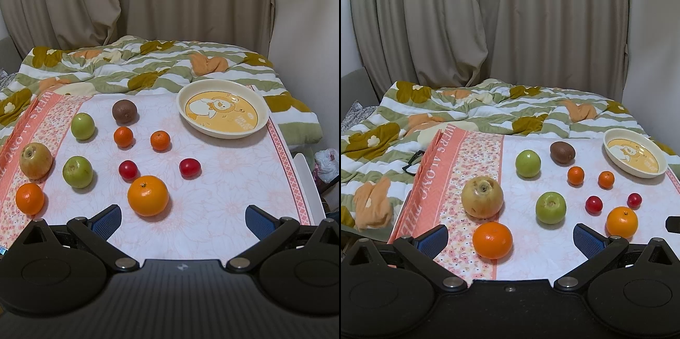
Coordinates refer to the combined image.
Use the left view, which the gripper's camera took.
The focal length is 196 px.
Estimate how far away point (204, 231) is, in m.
0.264
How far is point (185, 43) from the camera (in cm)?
115.5
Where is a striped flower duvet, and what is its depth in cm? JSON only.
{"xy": [140, 63], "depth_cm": 96.9}
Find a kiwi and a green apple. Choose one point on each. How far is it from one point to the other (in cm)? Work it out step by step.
Kiwi: pixel (124, 111), depth ≈ 37.7 cm
Green apple: pixel (82, 125), depth ≈ 34.7 cm
Difference in the image plane ≈ 8.6 cm
Depth difference = 37.7 - 34.7 = 3.0 cm
Total distance = √(difference in the image plane² + depth difference²) = √(8.6² + 3.0²) = 9.1 cm
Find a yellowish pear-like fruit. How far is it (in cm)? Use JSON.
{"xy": [35, 160], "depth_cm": 28.2}
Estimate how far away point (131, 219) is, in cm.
27.3
